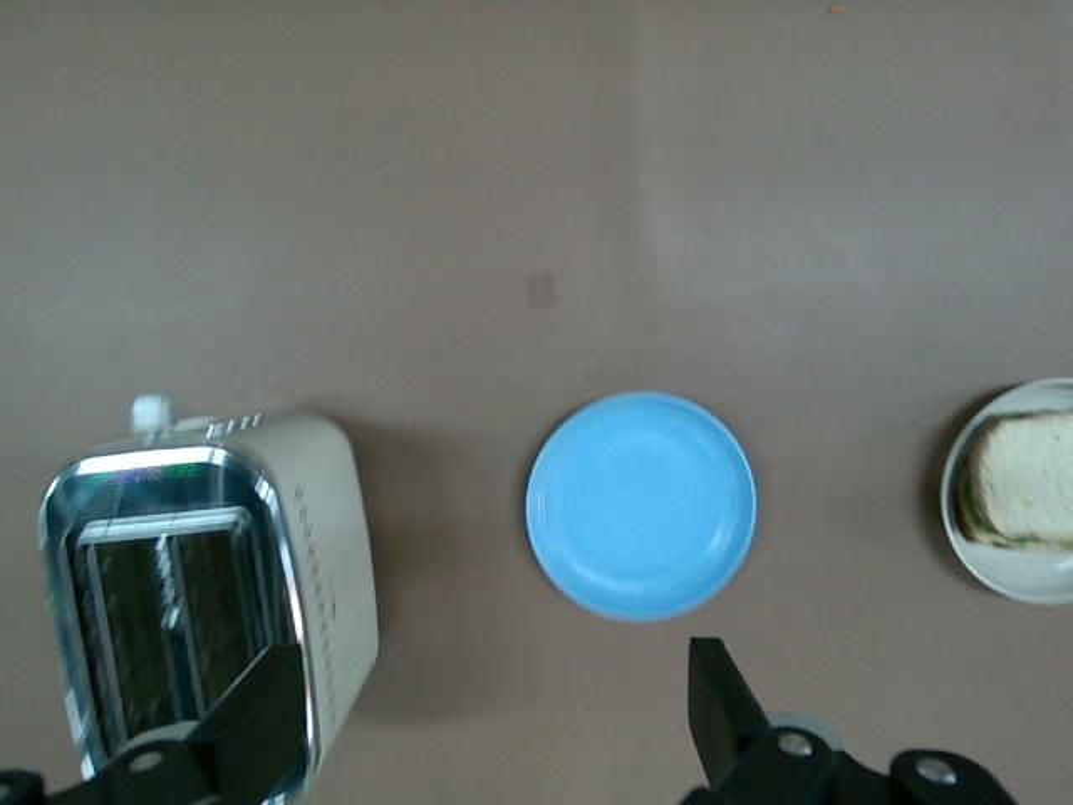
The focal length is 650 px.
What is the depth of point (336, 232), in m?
0.555
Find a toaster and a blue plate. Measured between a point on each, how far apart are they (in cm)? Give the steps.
Toaster: pixel (207, 540), depth ≈ 41.0 cm
Blue plate: pixel (642, 490), depth ≈ 57.1 cm
Offset across the image ≈ 30.2 cm
Depth offset = 57.1 - 41.0 = 16.1 cm
Straight-line distance = sqrt(offset across the image^2 + depth offset^2) = sqrt(30.2^2 + 16.1^2) = 34.2 cm
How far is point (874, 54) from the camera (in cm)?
54.4
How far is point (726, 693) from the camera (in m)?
0.122
